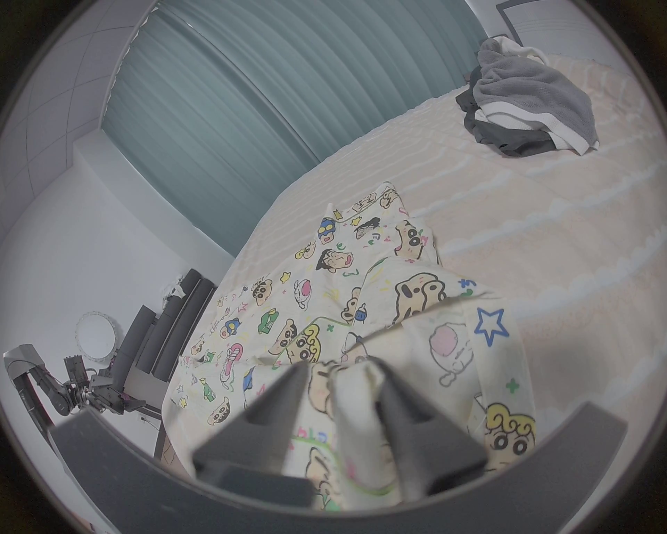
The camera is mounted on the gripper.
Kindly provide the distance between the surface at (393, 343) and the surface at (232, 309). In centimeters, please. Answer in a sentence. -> The Euclidean distance from the surface at (393, 343) to the surface at (232, 309) measures 38.4cm.
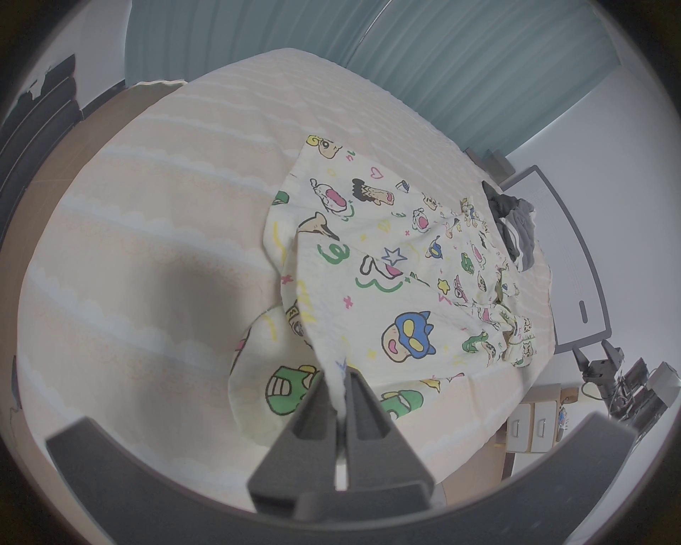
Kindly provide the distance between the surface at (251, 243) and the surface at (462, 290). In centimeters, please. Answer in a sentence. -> The Euclidean distance from the surface at (251, 243) to the surface at (462, 290) measures 28.5cm.
